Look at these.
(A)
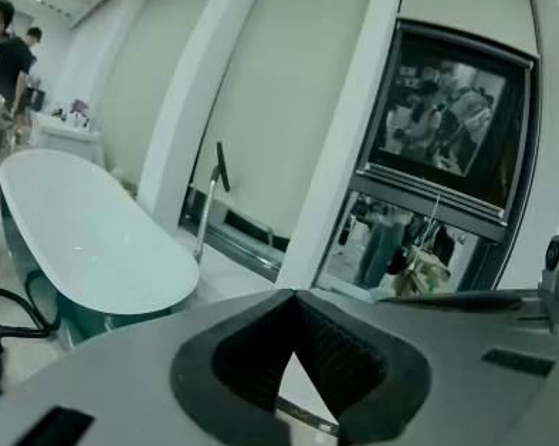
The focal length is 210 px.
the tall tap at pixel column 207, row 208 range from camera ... 96.7 cm
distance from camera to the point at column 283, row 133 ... 95.8 cm
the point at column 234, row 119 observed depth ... 107.9 cm
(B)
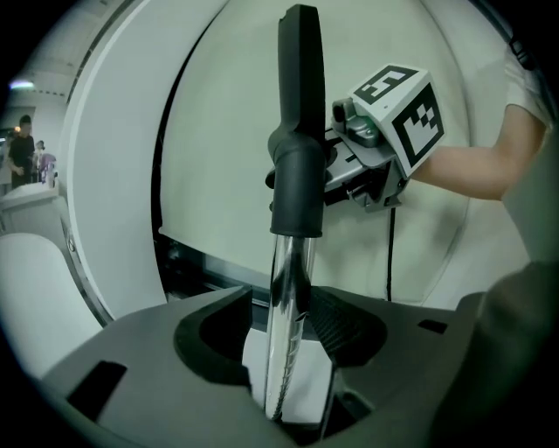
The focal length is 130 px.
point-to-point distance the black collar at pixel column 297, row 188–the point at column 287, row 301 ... 8.4 cm
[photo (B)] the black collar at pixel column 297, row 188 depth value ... 8.9 cm
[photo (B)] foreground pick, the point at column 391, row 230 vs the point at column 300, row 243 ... the point at column 300, row 243
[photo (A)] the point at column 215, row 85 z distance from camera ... 108.7 cm
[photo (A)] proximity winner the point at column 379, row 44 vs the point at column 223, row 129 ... the point at column 379, row 44
